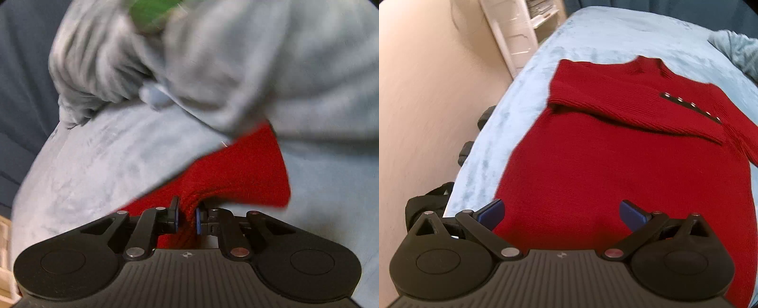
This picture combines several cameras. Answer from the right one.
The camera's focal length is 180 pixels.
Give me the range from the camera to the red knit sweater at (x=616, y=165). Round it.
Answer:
Maybe 0.26 m.
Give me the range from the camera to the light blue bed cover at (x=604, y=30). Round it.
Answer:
Maybe 0.61 m.
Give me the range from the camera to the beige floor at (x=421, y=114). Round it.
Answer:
Maybe 0.54 m.
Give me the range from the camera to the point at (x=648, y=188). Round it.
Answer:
Maybe 0.24 m.
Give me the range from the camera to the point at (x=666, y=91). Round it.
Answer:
Maybe 0.33 m.
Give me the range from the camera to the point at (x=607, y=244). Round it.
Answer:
Maybe 0.20 m.
